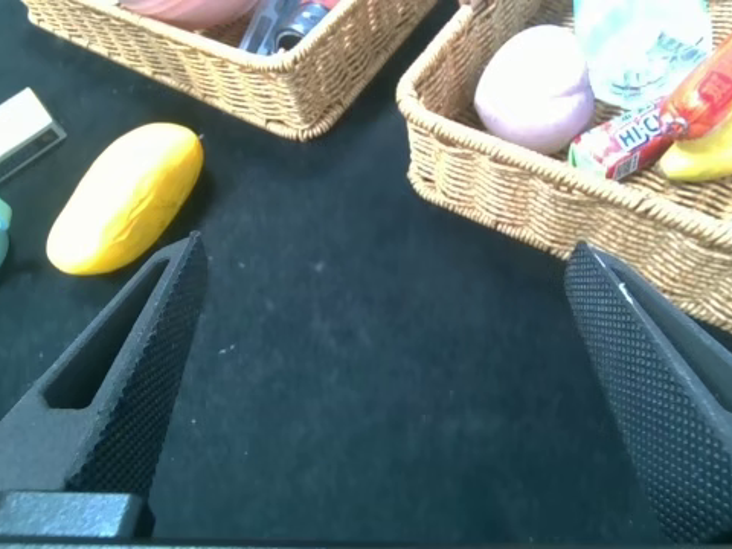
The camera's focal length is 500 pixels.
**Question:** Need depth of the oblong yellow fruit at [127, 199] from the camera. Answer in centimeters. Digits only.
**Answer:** 29.7

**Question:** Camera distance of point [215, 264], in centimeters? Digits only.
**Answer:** 31.1

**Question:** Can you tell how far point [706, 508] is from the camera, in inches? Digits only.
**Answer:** 3.0

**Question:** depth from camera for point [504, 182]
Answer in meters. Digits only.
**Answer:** 0.250

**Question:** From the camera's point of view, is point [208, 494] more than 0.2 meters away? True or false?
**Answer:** true

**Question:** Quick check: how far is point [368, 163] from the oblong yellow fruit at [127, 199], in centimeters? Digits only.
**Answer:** 15.2

